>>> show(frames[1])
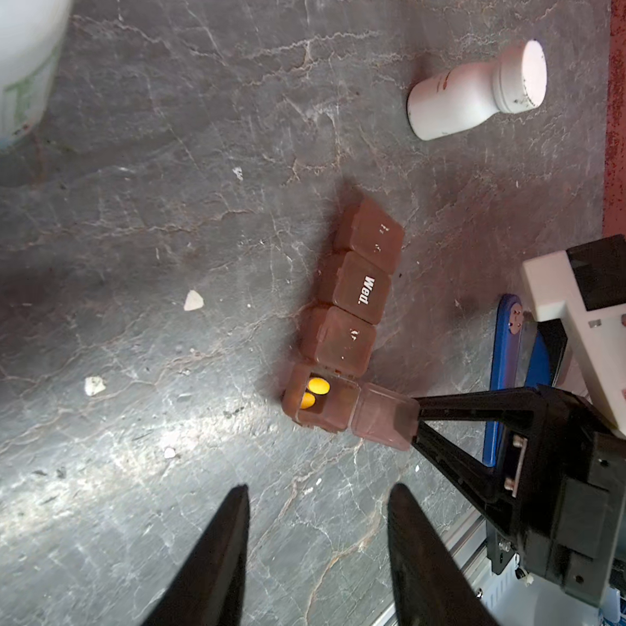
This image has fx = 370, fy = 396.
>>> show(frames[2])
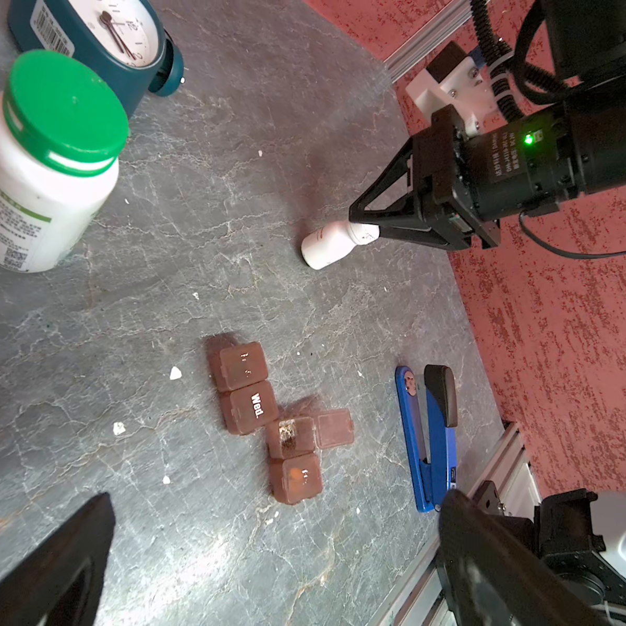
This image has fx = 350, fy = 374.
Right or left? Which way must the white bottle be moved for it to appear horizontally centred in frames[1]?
left
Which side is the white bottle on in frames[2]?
left
